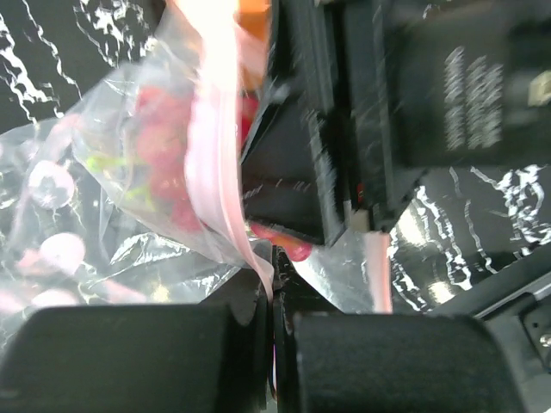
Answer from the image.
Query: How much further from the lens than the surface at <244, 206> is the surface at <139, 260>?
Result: around 6.5 in
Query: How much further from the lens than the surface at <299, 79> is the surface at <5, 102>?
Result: around 8.3 in
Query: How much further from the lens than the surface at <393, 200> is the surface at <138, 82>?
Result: around 8.3 in
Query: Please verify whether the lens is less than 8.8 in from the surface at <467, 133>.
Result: yes
